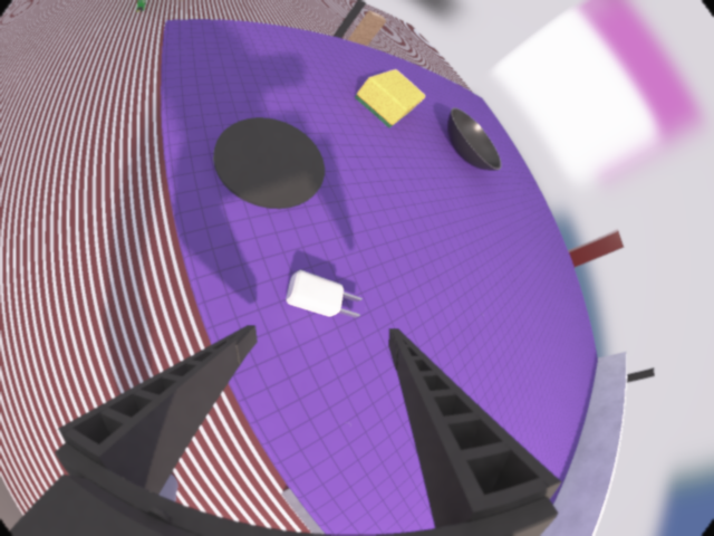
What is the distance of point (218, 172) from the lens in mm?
181

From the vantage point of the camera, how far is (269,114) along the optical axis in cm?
23.0

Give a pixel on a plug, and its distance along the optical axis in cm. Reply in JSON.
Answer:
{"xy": [318, 295], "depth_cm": 17.9}

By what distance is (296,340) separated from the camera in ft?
0.59

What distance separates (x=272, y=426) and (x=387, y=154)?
0.30 m

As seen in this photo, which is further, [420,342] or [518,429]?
[518,429]

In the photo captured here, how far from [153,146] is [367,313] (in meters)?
1.27

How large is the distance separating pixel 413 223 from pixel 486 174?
0.29 meters

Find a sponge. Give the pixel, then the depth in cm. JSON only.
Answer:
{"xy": [389, 96], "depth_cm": 29.2}

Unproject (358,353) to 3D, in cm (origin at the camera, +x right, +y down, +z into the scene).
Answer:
(0.1, 6.5, 20.1)

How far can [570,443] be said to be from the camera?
1.240ft

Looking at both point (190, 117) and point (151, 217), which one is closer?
point (190, 117)

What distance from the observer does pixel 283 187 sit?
20.8 centimetres

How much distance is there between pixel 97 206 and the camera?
0.69m

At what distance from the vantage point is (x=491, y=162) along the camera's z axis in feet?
1.42

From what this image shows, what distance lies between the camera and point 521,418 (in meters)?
0.29

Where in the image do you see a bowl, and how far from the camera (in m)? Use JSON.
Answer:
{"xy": [475, 141], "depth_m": 0.451}

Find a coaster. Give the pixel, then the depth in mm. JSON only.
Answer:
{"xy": [268, 163], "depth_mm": 207}

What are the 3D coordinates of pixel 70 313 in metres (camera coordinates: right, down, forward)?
(-0.993, 0.157, 0.551)

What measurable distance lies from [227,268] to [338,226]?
0.10m

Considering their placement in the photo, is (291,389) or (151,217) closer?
(291,389)
